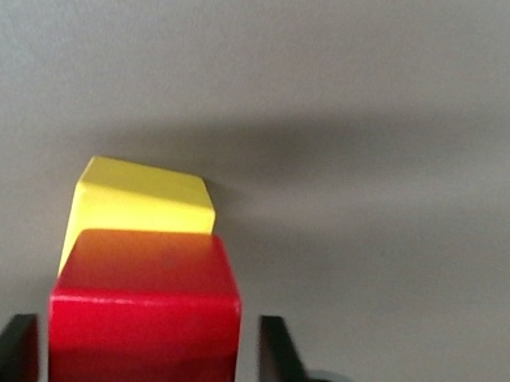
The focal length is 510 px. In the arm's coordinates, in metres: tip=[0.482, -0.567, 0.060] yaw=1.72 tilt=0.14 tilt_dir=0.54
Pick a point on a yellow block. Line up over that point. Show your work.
Yellow block: pixel (141, 202)
Spot straight below the gripper: (148, 337)
Gap right in the picture: about -0.001 m
Gap up in the picture: about 0.041 m
Picture right, in the arm's axes = (cos(yaw), sin(yaw)) = (cos(1.72), sin(1.72)) = (-0.149, 0.989)
Picture up, in the arm's axes = (-sin(yaw), cos(yaw)) = (-0.989, -0.149)
Move = gap right * picture right + gap up * picture up = -0.001 * (-0.149, 0.989) + 0.041 * (-0.989, -0.149) = (-0.040, -0.007) m
Target = tip + move = (0.482, -0.567) + (-0.040, -0.007) = (0.442, -0.574) m
Length of the move = sqrt((-0.040)^2 + (-0.007)^2) = 0.041 m
Lined up before the move (within 0.02 m)? 0.041 >= 0.02, so no
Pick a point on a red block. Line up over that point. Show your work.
Red block: pixel (145, 331)
Spot straight below the gripper: (148, 337)
Gap right in the picture: about 0.000 m
Gap up in the picture: about 0.021 m
Picture right, in the arm's axes = (cos(yaw), sin(yaw)) = (cos(1.72), sin(1.72)) = (-0.149, 0.989)
Picture up, in the arm's axes = (-sin(yaw), cos(yaw)) = (-0.989, -0.149)
Move = gap right * picture right + gap up * picture up = 0.000 * (-0.149, 0.989) + 0.021 * (-0.989, -0.149) = (-0.021, -0.003) m
Target = tip + move = (0.482, -0.567) + (-0.021, -0.003) = (0.461, -0.570) m
Length of the move = sqrt((-0.021)^2 + (-0.003)^2) = 0.021 m
Lined up before the move (within 0.02 m)? 0.021 >= 0.02, so no
